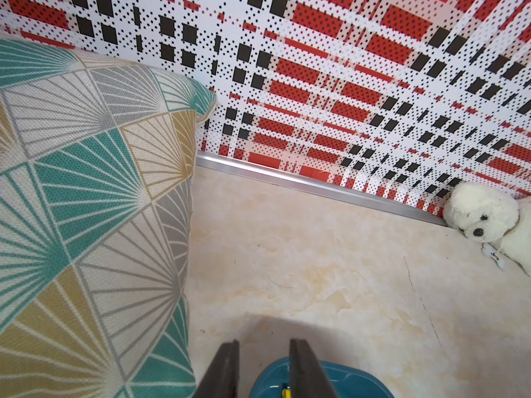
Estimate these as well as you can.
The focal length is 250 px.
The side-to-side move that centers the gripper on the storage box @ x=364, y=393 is eleven centimetres to the right.
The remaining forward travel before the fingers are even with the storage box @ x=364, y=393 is ten centimetres.
